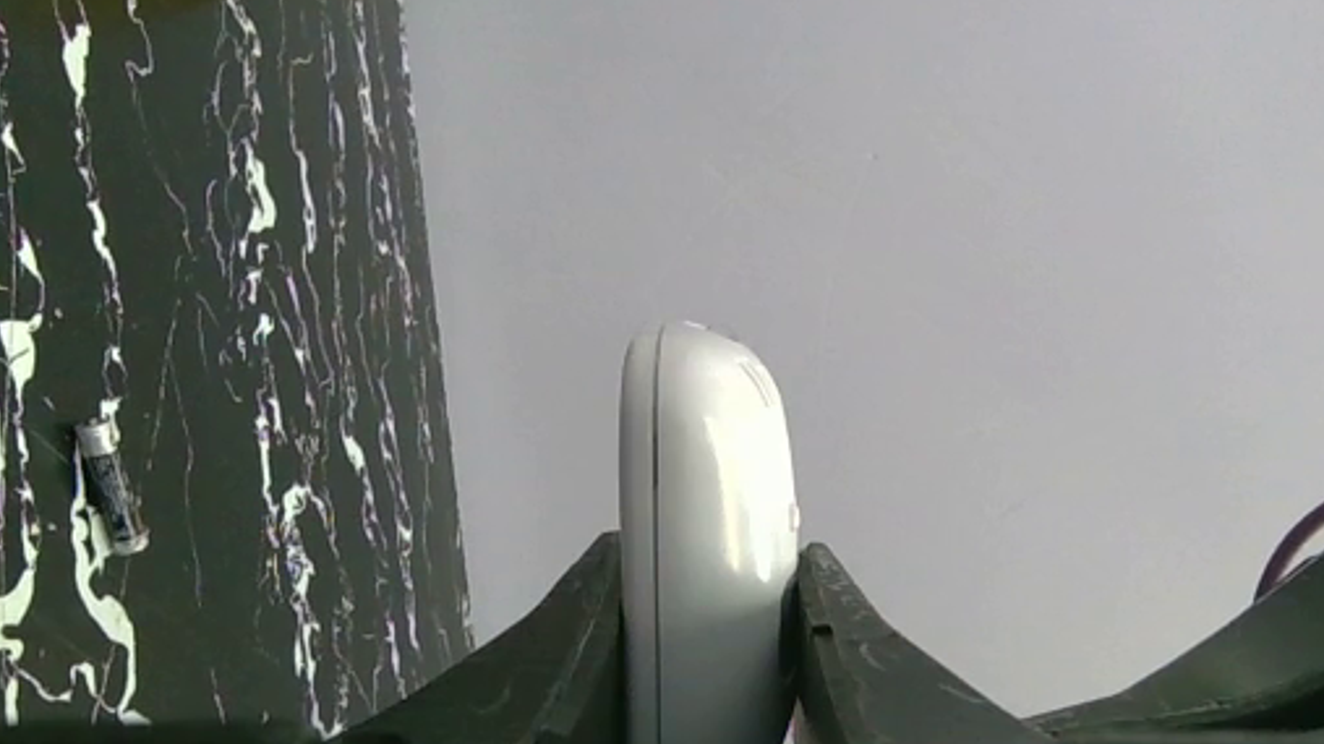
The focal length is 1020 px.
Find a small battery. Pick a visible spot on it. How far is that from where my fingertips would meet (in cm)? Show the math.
Where the fingertips would meet: at (709, 559), depth ≈ 14.9 cm
Small battery: at (100, 442), depth ≈ 30.7 cm
Forward = object depth − fingertip depth = 30.7 − 14.9 = 15.8 cm
Right of the fingertips ≈ -18.7 cm
Down from the fingertips ≈ -1.5 cm
Straight-line distance = √(forward² + right² + down²) = √(15.8² + (-18.7)² + (-1.5)²) = 24.5 cm
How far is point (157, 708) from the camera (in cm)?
33.2
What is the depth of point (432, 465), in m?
0.66
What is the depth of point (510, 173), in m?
0.79
